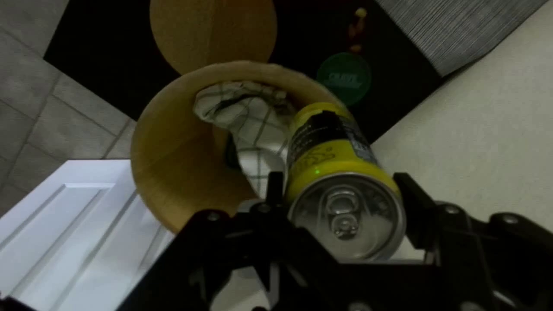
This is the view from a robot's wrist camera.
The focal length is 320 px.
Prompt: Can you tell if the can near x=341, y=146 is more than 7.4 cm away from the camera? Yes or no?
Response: Yes

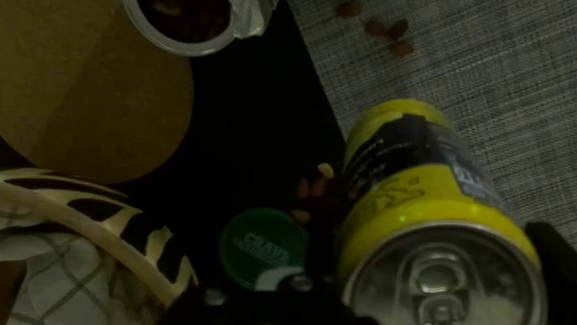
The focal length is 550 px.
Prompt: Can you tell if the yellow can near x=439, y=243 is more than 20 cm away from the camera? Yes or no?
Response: No

